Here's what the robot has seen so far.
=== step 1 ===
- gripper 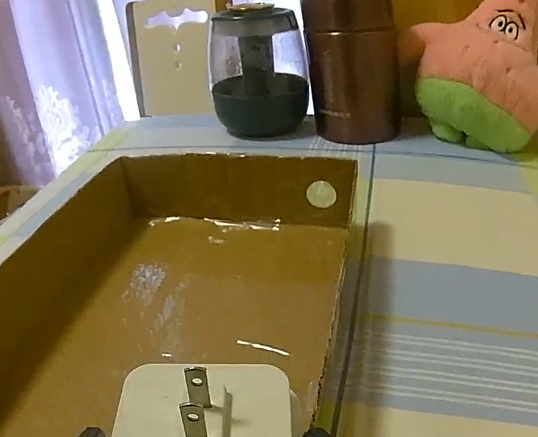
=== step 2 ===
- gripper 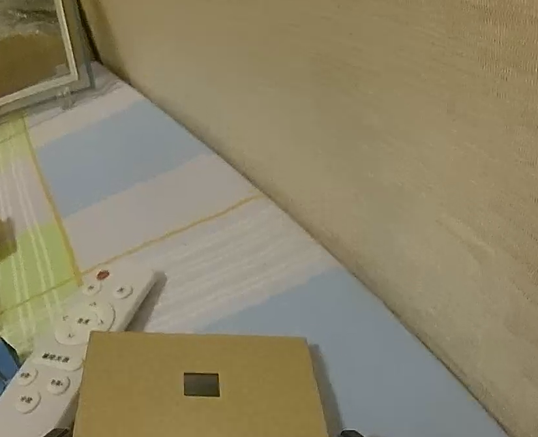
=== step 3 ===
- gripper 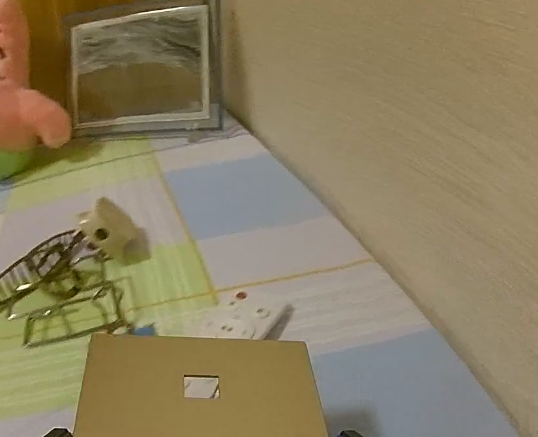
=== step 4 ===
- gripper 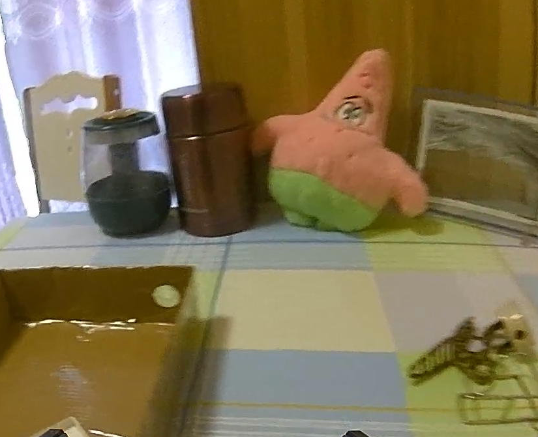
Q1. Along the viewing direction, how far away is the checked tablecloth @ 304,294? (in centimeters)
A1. 49.7cm.

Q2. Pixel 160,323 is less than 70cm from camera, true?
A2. Yes.

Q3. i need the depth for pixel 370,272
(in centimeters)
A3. 53.4cm.

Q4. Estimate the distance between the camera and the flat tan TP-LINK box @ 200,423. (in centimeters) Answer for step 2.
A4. 13.0cm.

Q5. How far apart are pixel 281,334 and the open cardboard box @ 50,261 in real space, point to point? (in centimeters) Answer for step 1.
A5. 17.3cm.

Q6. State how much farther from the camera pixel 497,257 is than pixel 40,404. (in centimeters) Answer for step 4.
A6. 20.4cm.

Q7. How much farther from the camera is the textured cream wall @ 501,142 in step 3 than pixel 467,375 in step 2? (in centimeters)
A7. 3.4cm.

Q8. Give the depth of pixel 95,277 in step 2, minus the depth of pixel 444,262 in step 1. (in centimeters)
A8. -10.0cm.

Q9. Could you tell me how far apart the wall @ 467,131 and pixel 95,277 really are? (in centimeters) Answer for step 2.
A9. 20.6cm.

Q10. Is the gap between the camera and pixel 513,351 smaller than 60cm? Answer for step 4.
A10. Yes.

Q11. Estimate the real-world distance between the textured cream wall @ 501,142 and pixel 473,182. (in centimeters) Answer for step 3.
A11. 3.1cm.

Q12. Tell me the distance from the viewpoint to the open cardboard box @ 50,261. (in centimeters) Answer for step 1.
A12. 32.7cm.

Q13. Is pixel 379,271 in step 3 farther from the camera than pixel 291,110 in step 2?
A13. Yes.

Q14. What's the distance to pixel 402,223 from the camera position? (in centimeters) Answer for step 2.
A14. 18.4cm.

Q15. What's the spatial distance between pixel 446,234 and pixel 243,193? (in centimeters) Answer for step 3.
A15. 21.9cm.

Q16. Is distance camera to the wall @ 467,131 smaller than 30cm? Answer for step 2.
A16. Yes.

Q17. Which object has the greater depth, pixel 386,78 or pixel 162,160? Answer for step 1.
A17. Pixel 386,78.

